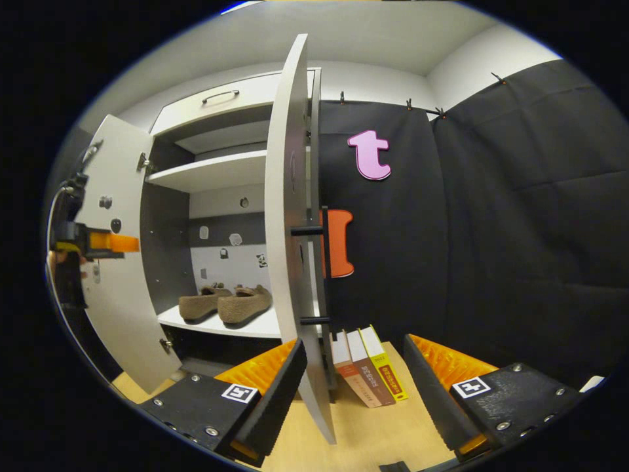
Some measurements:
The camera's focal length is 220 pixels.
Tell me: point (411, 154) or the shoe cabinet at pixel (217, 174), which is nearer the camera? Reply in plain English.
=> Of the two, point (411, 154) and the shoe cabinet at pixel (217, 174), the one nearest the camera is the shoe cabinet at pixel (217, 174).
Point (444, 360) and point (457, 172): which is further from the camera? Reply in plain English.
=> Between point (444, 360) and point (457, 172), the object deeper in the scene is point (457, 172).
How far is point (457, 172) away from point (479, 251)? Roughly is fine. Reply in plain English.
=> Point (479, 251) lies at a distance from point (457, 172) of about 44 centimeters.
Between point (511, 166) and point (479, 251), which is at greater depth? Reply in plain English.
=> Looking at point (511, 166) and point (479, 251), the one further back is point (479, 251).
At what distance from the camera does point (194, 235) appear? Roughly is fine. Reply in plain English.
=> The distance from the camera to point (194, 235) is 74 centimeters.
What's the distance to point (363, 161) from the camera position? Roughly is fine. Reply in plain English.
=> From the viewpoint of this photo, point (363, 161) is 85 centimeters away.
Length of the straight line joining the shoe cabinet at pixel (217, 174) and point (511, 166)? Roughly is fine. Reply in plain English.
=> As the crow flies, the shoe cabinet at pixel (217, 174) to point (511, 166) is 102 centimeters.
